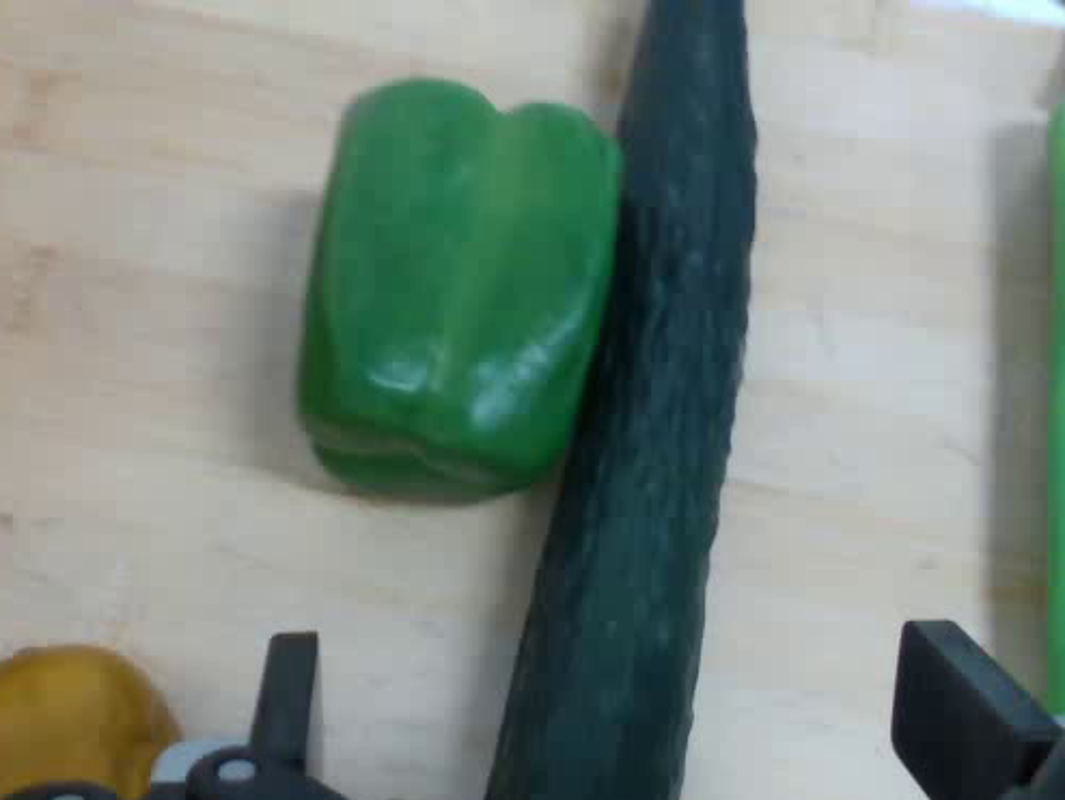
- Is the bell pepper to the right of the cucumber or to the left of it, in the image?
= left
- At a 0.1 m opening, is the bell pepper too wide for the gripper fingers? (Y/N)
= N
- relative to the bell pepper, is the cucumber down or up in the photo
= down
